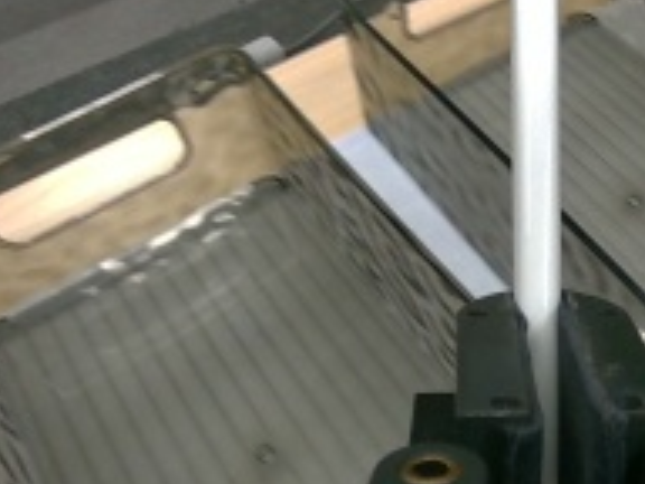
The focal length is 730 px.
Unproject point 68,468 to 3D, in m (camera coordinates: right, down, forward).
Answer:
(-0.094, 0.087, 0.294)

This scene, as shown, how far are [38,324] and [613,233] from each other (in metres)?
0.25

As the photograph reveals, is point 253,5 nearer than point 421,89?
No

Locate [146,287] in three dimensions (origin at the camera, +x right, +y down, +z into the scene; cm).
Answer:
(-7.5, 2.1, 34.2)

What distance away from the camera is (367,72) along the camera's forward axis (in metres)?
0.34

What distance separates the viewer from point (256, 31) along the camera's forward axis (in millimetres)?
1633

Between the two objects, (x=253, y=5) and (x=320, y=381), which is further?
(x=253, y=5)

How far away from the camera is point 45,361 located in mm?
329

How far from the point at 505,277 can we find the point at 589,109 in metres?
0.12

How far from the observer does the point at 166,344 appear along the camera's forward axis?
1.053 feet

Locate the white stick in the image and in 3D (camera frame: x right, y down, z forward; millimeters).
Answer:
(535, 115), at (27, -16, 89)

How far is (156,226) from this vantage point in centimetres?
35.7

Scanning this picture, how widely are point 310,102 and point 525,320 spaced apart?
1.083 feet

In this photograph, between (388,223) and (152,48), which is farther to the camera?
(152,48)

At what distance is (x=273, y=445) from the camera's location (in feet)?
0.92

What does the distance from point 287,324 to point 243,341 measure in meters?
0.02

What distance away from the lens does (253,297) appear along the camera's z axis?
0.33 meters

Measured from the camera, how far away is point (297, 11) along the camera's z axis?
1656 mm
